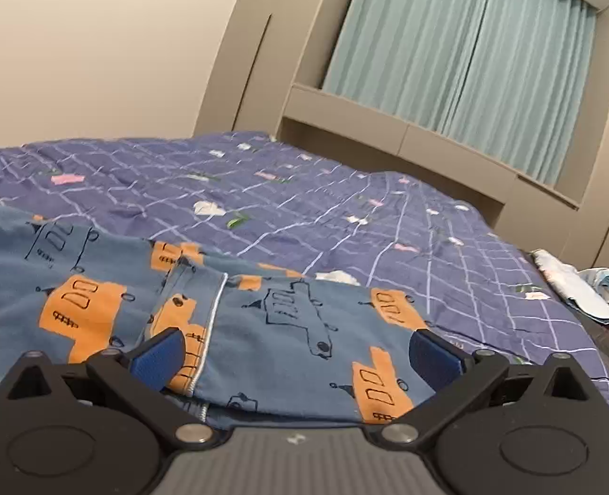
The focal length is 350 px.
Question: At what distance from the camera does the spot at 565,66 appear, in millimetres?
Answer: 1704 millimetres

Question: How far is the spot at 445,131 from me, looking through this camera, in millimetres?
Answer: 2099 millimetres

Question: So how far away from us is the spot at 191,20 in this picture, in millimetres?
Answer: 1563 millimetres

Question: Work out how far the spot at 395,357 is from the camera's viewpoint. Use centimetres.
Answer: 21.3 centimetres

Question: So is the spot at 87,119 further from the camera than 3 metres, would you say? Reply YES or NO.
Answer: NO

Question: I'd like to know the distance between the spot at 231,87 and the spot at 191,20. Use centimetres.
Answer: 50.8 centimetres

